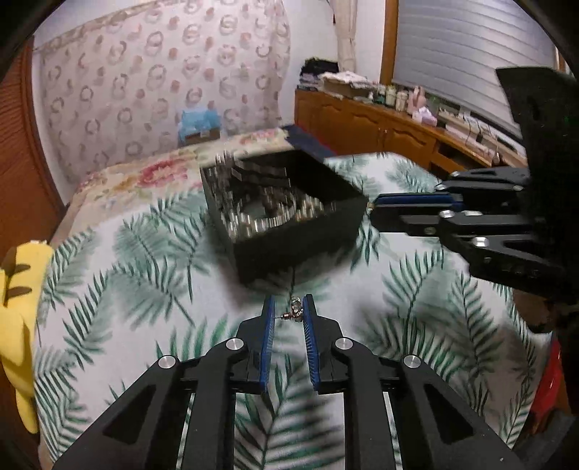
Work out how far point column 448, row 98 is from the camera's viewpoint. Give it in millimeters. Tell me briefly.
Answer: About 1042 millimeters from the camera.
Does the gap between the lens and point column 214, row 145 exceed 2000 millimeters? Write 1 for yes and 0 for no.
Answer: 0
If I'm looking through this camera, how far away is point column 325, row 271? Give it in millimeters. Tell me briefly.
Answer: 199 millimeters.
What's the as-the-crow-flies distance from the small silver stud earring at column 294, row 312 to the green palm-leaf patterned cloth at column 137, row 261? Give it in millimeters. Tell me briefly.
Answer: Approximately 169 millimeters.
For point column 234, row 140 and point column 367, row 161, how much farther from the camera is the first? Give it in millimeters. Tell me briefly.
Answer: About 829 millimeters further away.
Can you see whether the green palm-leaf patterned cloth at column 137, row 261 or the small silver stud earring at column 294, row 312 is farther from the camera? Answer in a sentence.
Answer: The green palm-leaf patterned cloth is deeper.
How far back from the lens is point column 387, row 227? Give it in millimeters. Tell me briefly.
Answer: 128 millimeters.
